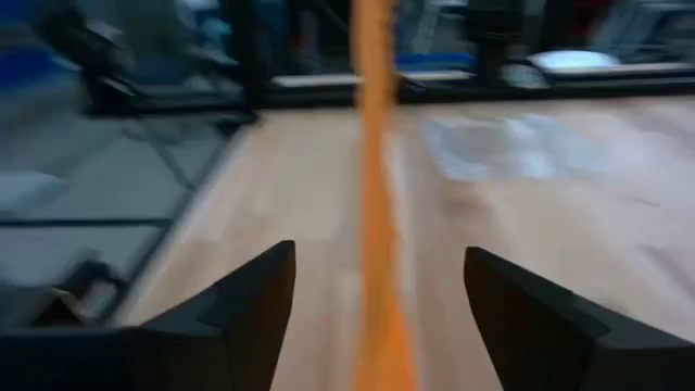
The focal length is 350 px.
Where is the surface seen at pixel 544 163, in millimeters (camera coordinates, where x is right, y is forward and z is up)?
(201, 362, 35)

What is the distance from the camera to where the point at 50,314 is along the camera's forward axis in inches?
6.84

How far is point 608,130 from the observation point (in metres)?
0.417

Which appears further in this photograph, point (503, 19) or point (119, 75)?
point (119, 75)

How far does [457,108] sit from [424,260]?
0.317 m

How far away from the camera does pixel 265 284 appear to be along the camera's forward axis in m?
0.077

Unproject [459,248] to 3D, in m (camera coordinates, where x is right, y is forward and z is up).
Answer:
(0.082, 0.263, -0.038)

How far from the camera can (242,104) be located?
521 mm

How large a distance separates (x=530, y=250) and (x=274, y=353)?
8.98 inches

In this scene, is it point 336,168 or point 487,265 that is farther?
point 336,168

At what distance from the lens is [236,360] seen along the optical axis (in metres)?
0.063

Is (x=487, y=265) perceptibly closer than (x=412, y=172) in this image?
Yes

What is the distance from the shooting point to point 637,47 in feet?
8.766

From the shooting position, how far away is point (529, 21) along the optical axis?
0.465 metres

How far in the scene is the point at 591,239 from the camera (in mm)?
264

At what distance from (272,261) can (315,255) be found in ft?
0.582

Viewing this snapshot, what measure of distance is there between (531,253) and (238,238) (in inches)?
8.85
